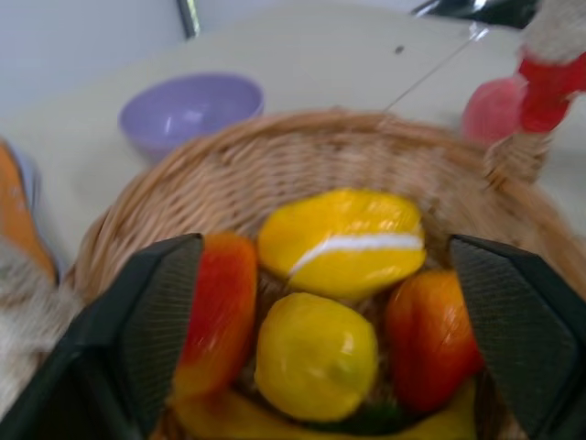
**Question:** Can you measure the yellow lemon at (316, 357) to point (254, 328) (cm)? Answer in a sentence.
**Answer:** From the yellow lemon at (316, 357) to point (254, 328) it is 4.4 centimeters.

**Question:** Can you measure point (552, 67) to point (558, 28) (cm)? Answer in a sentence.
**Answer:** From point (552, 67) to point (558, 28) it is 1.2 centimeters.

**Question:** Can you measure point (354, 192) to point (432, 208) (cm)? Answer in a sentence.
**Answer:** From point (354, 192) to point (432, 208) it is 4.5 centimeters.

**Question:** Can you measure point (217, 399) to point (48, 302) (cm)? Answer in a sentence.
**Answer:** From point (217, 399) to point (48, 302) it is 9.0 centimeters.

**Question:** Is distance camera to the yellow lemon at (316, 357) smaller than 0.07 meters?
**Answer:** No

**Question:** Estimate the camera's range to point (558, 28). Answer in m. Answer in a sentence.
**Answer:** The z-distance from the camera to point (558, 28) is 0.108 meters.

